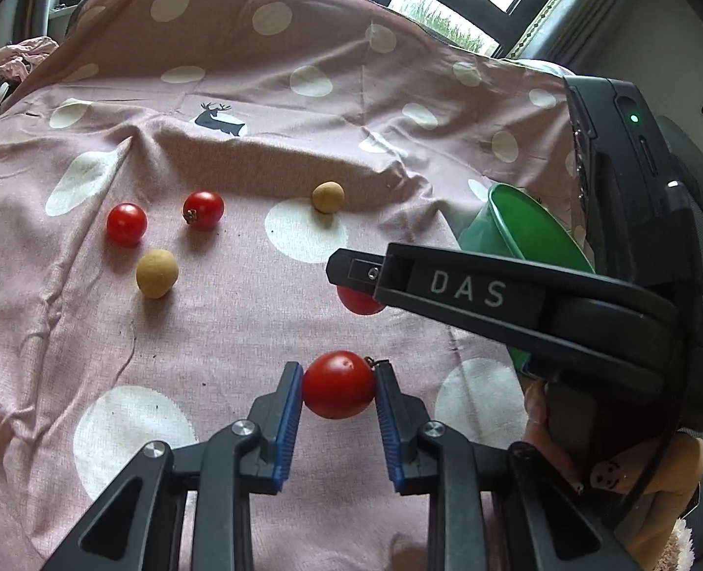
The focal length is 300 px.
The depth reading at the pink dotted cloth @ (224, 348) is 149 millimeters.
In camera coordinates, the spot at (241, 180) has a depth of 220 millimeters.
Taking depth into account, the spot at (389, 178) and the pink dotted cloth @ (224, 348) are 208 millimeters apart.
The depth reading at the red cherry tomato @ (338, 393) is 104 millimeters.
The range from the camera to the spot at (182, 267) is 165 millimeters.
